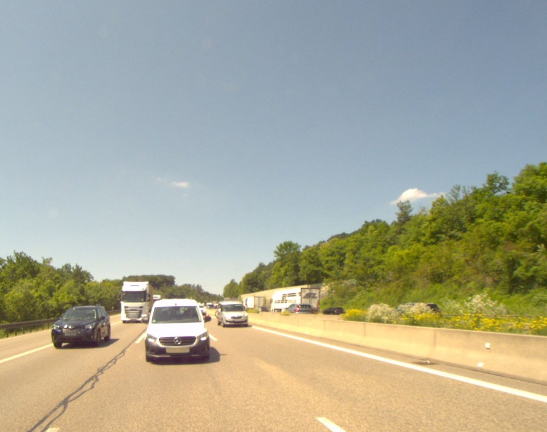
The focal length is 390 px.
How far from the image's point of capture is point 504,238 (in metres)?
50.9

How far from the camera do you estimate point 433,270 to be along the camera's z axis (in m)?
59.2

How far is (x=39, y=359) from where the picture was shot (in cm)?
1081

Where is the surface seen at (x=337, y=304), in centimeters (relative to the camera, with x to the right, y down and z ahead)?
(1119, 1681, 7647)

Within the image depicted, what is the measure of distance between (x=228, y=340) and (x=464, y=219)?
59.0 metres

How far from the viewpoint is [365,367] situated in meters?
10.3

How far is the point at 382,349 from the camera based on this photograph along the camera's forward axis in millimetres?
12507

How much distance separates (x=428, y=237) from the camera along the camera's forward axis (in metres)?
69.9

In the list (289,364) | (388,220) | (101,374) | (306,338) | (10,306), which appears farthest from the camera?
(388,220)

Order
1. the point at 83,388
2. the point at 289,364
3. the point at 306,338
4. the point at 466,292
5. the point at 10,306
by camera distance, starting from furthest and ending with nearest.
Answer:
the point at 466,292 → the point at 10,306 → the point at 306,338 → the point at 289,364 → the point at 83,388

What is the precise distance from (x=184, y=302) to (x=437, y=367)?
7.59m

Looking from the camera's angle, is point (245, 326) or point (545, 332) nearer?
point (545, 332)

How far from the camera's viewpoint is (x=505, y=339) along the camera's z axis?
9.88 meters

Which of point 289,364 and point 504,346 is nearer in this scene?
point 504,346

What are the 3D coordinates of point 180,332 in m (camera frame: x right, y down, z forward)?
(-2.47, 3.06, 9.87)

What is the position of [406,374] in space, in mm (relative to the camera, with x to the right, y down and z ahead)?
(2899, 3587, 9236)

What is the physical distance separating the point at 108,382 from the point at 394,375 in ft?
21.3

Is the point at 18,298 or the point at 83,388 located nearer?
the point at 83,388

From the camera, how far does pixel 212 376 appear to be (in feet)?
27.4

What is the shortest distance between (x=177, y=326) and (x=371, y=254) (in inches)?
2736

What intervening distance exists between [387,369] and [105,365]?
745 cm

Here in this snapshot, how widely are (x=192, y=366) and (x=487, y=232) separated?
5003 cm

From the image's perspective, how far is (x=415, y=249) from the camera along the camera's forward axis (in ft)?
222
